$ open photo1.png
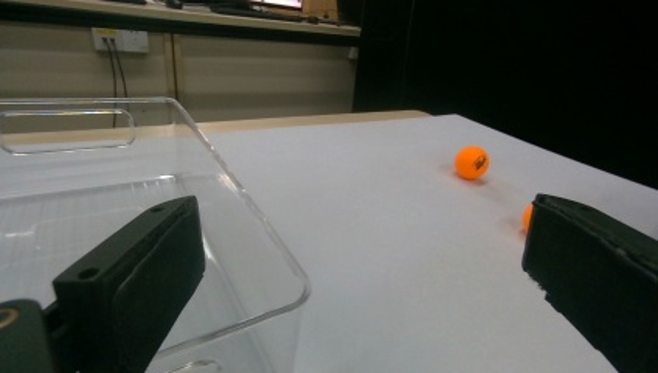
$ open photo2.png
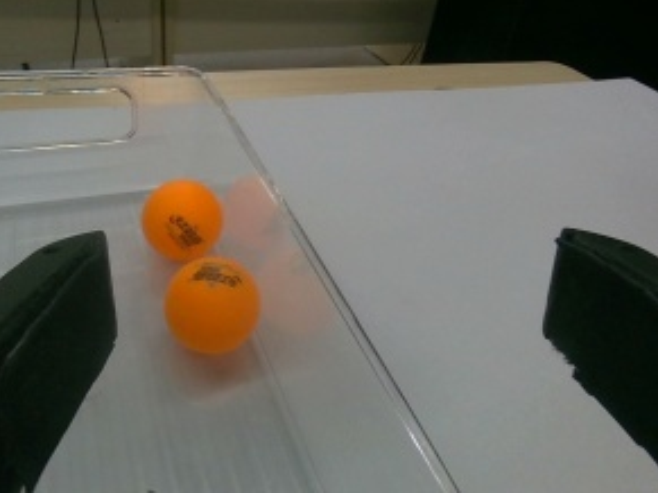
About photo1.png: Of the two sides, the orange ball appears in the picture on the right.
